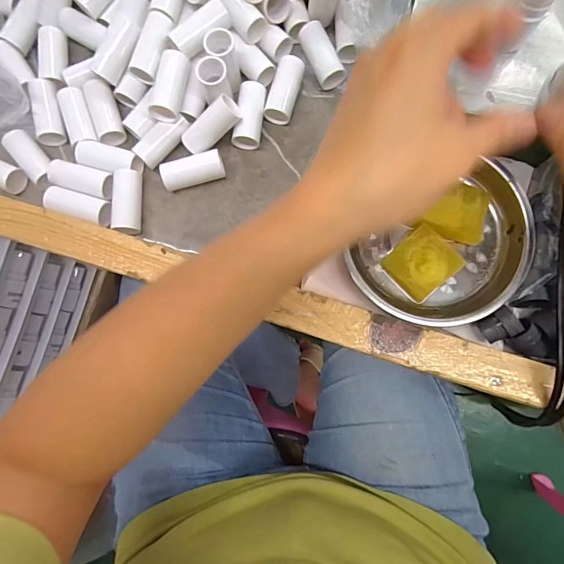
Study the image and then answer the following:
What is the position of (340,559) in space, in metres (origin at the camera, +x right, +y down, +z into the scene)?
(0.042, 0.202, 0.280)

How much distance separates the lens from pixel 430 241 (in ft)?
0.901

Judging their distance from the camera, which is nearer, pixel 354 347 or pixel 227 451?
pixel 354 347

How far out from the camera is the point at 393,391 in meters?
0.380

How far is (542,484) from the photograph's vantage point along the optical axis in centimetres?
80.8

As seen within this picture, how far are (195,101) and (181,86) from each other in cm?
1.4

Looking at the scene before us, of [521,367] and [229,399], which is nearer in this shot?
[521,367]

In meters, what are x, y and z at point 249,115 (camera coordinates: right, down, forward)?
(-0.024, -0.125, 0.289)

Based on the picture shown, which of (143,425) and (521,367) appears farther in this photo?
(521,367)

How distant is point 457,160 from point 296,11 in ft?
0.684

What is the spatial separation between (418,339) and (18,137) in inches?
13.12

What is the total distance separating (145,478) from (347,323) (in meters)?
0.274

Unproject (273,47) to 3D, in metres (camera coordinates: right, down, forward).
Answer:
(-0.007, -0.181, 0.297)

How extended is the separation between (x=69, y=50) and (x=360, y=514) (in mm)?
454

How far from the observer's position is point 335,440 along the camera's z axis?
0.397 m

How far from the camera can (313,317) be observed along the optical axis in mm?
265

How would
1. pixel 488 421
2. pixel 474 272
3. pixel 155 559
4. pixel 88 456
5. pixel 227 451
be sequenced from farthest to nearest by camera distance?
pixel 488 421, pixel 227 451, pixel 155 559, pixel 474 272, pixel 88 456

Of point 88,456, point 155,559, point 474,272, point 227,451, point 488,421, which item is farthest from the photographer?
point 488,421

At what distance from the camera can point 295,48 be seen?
1.011ft

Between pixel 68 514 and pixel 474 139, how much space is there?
0.284 metres

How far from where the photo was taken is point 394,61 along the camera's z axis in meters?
0.163

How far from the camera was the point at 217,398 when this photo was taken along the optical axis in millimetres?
426

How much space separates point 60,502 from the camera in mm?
203
